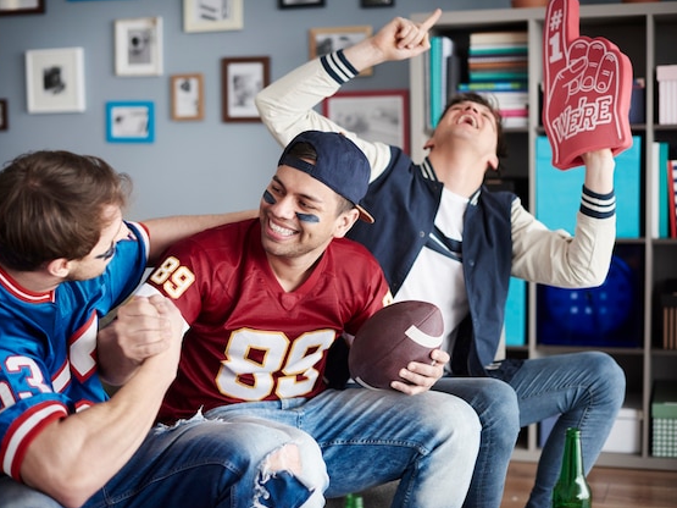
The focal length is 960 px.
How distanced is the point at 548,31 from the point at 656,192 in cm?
131

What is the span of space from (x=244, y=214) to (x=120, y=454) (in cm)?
83

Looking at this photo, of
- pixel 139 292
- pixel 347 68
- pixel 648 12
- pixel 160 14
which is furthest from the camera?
pixel 160 14

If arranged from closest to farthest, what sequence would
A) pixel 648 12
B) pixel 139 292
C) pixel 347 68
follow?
pixel 139 292 → pixel 347 68 → pixel 648 12

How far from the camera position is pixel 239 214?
226 cm

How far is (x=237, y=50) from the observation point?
454 centimetres

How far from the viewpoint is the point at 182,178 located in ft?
15.4

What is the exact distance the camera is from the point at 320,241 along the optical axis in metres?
2.09

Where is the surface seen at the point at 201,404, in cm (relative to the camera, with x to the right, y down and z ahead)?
(-29, 33, 208)

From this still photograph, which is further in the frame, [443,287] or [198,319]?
[443,287]

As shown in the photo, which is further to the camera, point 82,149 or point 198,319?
point 82,149

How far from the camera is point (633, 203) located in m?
3.75

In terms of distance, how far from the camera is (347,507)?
4.56 feet

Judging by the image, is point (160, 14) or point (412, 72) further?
point (160, 14)

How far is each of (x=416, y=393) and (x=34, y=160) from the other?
95cm

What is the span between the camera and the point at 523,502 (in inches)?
130

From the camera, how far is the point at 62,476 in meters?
1.50

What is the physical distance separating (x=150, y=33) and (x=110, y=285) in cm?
292

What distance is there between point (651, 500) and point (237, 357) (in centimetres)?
197

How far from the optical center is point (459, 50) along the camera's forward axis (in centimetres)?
415

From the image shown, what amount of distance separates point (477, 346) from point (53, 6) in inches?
125

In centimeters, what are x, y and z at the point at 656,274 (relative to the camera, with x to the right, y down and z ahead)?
(135, 9, 412)

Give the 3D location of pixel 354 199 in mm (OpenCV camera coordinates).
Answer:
(35, -120, 2137)
